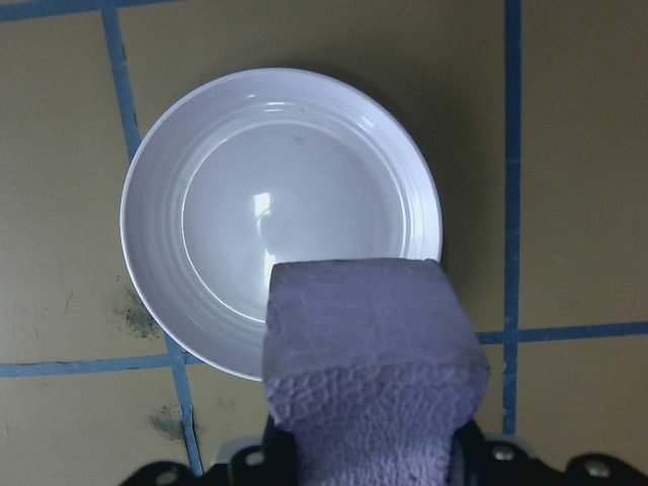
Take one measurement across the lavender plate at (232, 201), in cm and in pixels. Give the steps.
True size: about 19.2 cm
Opposite edges: (138, 294), (396, 121)
Apparent size = sqrt((396 - 138)^2 + (294 - 121)^2) = 311 px
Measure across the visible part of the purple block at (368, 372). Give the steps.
True size: about 5.7 cm
Opposite edges: (262, 372), (489, 372)
Apparent size = 489 - 262 = 227 px
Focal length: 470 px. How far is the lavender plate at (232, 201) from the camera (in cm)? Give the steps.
Distance from the camera = focal length * true size / apparent size = 470 * 19.2 / 311 = 29.0 cm
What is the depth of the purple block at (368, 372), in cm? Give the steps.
Distance from the camera = focal length * true size / apparent size = 470 * 5.7 / 227 = 11.8 cm
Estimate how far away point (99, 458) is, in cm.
36.8
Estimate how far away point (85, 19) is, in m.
0.28
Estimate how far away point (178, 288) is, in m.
0.31
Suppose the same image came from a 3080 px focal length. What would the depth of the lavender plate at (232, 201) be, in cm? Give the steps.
Distance from the camera = focal length * true size / apparent size = 3080 * 19.2 / 311 = 190.1 cm
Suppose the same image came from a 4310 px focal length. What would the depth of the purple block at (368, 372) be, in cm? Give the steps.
Distance from the camera = focal length * true size / apparent size = 4310 * 5.7 / 227 = 108.2 cm
